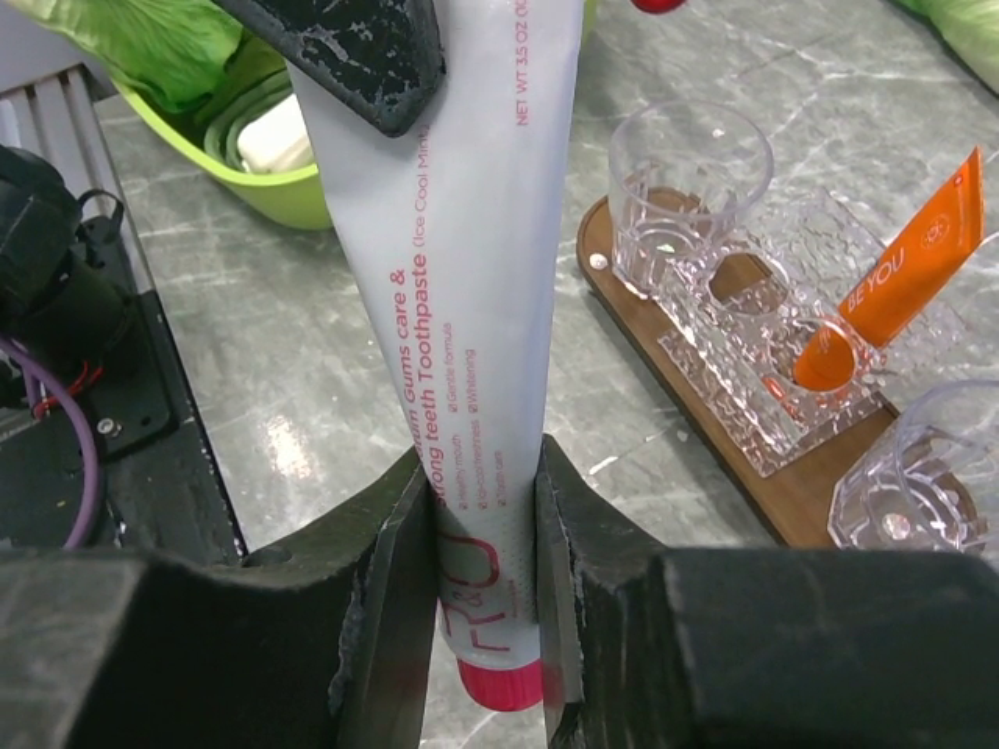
Q1. would 2 in of forward travel leave the gripper short of the orange toothpaste near (913, 266)
A1. Yes.

Q2. would 22 in of forward travel leave the gripper short of the tray near (600, 266)
A2. No.

Q3. The white tube near (453, 283) — depth, in inches?
A3. 3.8 in.

Q4. Side of the tray near (600, 266) with respect to the end effector: left or right?
A4. Right.

Q5. State the lateral offset of the orange toothpaste near (913, 266) with respect to the gripper tips. (in inches)
A5. 6.4 in right.

